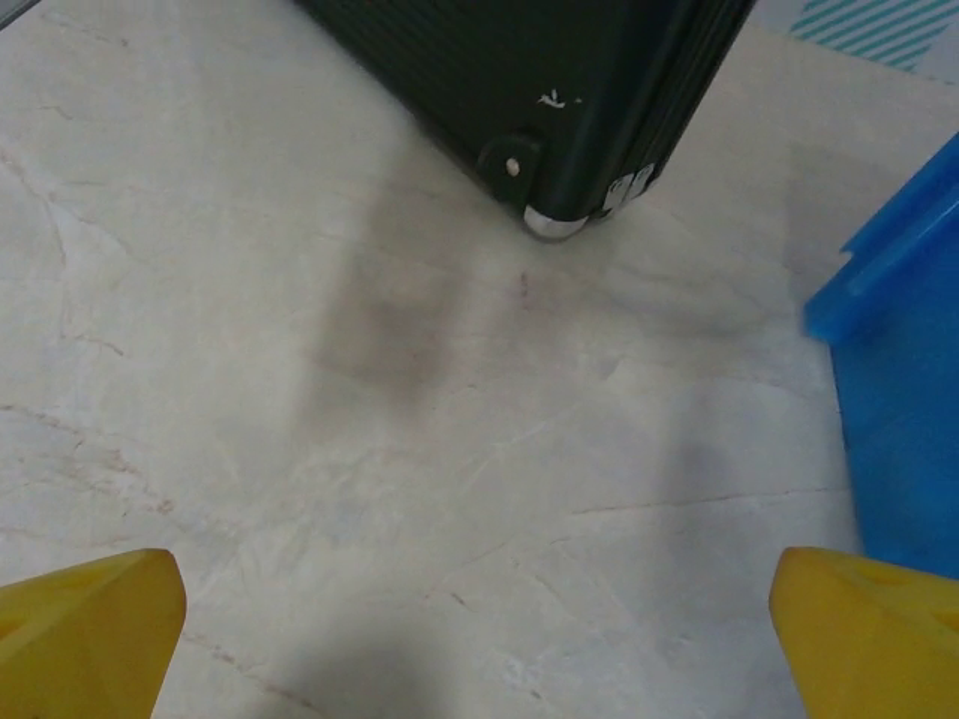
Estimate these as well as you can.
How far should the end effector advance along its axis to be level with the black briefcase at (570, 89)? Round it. 11 centimetres.
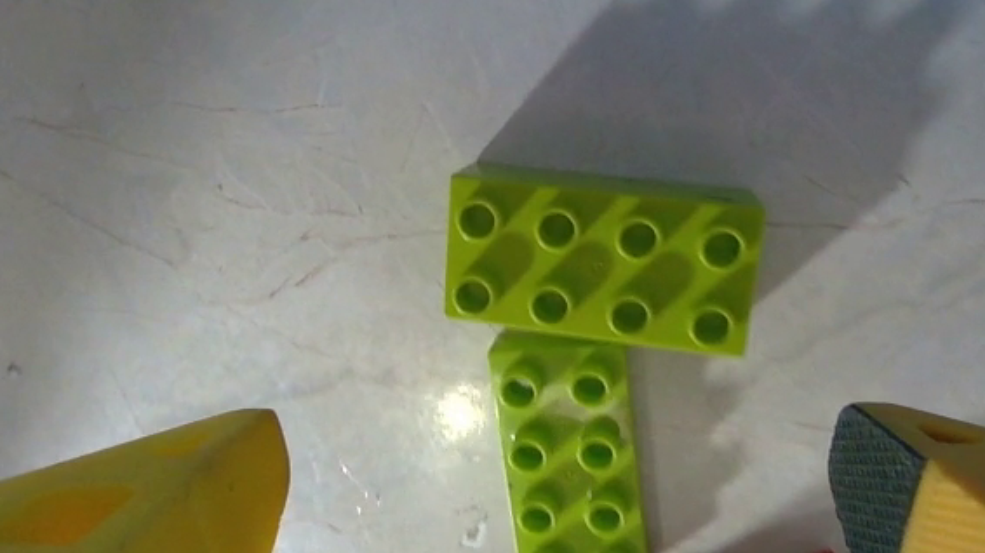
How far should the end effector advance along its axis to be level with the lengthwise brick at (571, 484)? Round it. 4 centimetres.
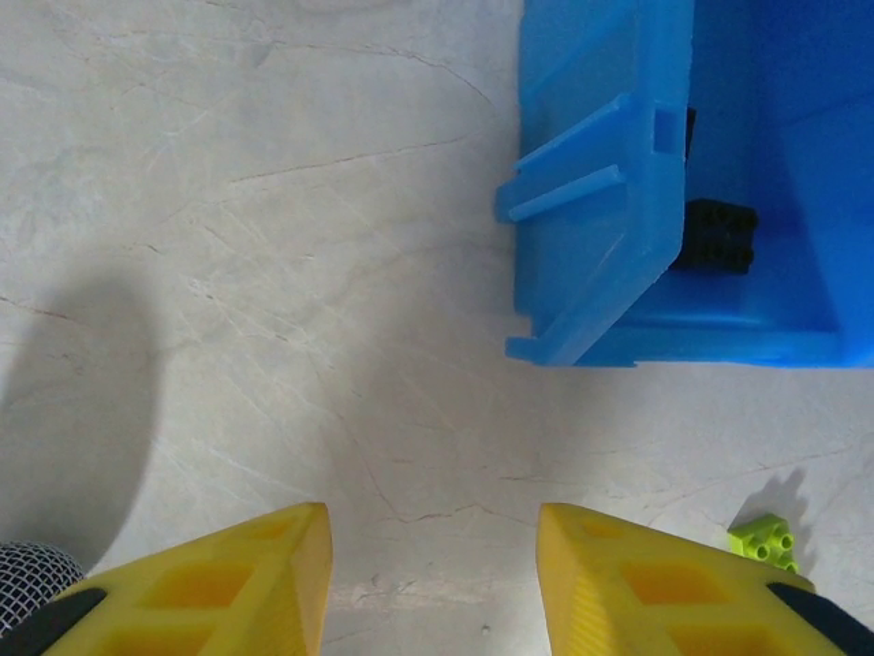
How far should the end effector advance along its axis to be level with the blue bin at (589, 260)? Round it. 9 centimetres.
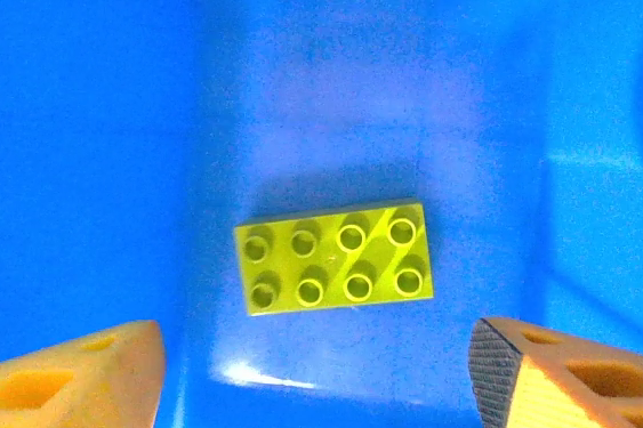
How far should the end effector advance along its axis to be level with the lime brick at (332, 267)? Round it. 5 centimetres.
